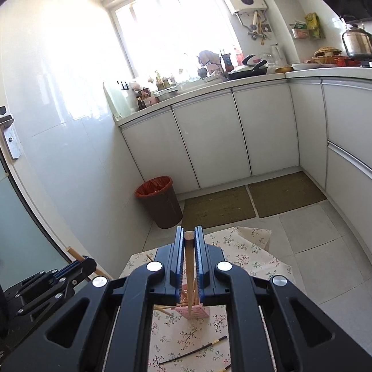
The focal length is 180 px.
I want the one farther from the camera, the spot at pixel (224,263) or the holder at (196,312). the holder at (196,312)
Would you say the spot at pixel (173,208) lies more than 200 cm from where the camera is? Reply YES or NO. NO
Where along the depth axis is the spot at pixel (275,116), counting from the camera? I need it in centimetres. ~99.7 cm
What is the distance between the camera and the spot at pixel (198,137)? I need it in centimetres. ~114.6 cm
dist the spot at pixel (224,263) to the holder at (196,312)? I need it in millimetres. ~398 mm
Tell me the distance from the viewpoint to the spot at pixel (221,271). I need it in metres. ~0.073 m
